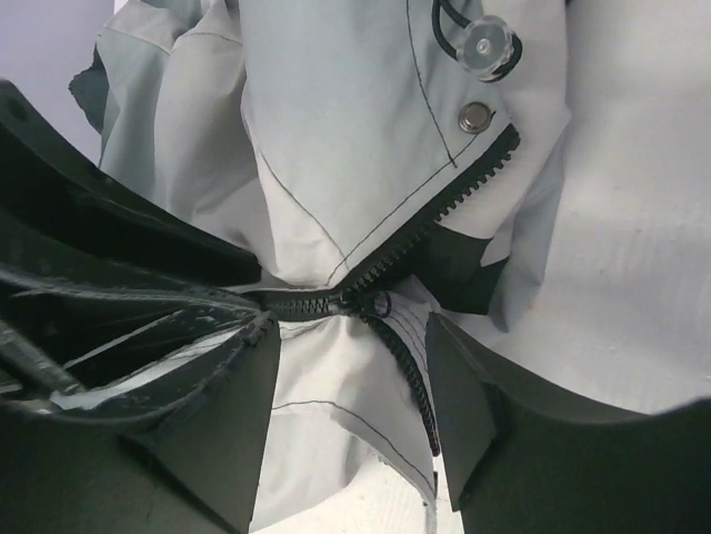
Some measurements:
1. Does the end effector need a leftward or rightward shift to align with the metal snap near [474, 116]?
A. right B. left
A
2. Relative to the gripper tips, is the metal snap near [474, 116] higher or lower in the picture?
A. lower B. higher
B
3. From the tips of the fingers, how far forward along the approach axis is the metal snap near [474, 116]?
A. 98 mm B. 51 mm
B
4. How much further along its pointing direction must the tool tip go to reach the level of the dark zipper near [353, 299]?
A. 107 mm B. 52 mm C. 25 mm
C
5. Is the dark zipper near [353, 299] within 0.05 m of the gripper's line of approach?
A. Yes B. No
A
